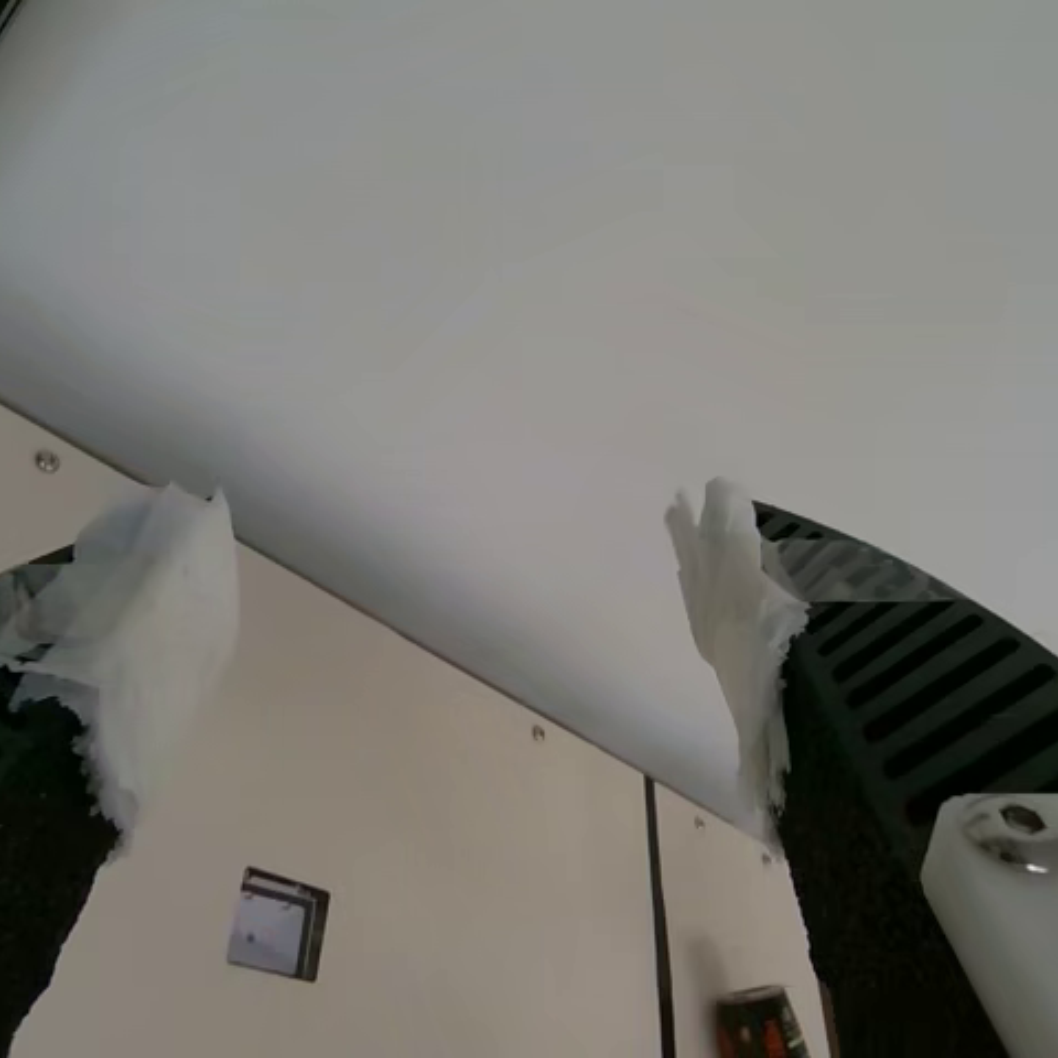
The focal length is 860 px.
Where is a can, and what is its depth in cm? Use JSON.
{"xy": [759, 1026], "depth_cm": 74.8}
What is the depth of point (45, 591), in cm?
10.1
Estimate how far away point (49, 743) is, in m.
0.086
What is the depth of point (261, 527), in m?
0.635
